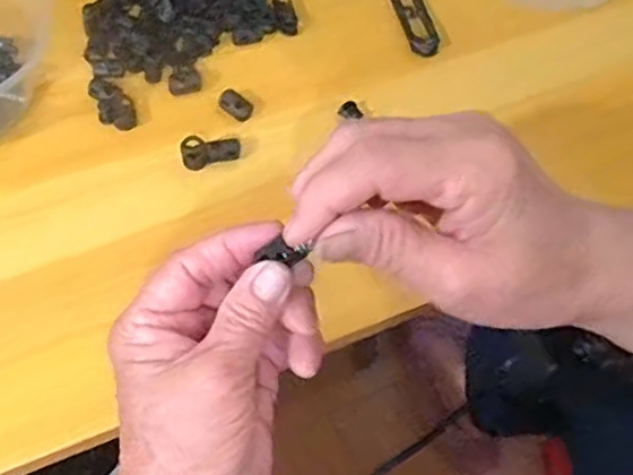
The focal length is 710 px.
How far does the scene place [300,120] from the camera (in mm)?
431

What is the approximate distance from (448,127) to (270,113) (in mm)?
199

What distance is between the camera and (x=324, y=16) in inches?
18.89

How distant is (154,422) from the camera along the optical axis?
0.798ft

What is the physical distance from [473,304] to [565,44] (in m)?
0.33

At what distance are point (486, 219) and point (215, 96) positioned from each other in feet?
0.75

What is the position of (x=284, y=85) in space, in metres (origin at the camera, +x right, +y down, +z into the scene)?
(-0.022, -0.095, 0.440)

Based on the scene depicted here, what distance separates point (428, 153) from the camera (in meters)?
0.23

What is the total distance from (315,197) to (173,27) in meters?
0.25

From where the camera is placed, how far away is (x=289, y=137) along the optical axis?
16.64 inches

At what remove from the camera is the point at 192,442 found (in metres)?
0.24

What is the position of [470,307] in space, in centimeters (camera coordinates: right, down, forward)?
(5.0, 2.3, 25.2)

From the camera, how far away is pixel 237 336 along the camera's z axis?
0.26 metres

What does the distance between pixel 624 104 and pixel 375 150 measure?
333mm

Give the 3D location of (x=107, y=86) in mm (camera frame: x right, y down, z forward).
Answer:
(-127, -92, 410)

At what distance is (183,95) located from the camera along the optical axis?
1.383 ft

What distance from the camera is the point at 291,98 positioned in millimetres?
436
